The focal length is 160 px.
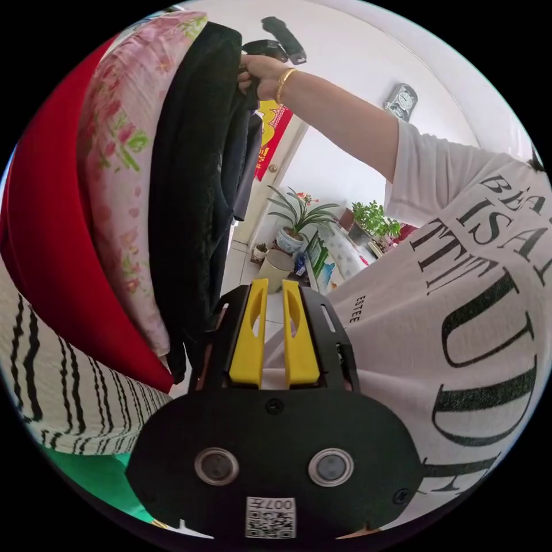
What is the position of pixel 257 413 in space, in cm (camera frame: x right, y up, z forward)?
(-0.7, -4.5, 4.3)

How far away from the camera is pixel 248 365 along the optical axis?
6.5 cm

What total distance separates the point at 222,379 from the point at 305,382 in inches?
1.38

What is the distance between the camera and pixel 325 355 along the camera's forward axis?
6.9cm

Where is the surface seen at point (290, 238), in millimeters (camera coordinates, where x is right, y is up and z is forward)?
(141, 460, 1747)

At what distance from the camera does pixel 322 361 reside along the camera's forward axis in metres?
0.07

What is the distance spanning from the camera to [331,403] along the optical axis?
0.05 m

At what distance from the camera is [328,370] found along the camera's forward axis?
0.06 m

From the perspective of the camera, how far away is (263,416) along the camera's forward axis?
0.04m

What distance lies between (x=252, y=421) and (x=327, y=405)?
0.086 feet

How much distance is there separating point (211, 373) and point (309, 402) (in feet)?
0.14

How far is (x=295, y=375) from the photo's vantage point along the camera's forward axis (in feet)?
0.20

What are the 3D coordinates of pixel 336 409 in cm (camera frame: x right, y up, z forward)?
(2.0, -4.5, 4.4)

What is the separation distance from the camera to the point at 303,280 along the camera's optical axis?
1.94 m

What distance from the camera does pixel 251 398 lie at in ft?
0.16
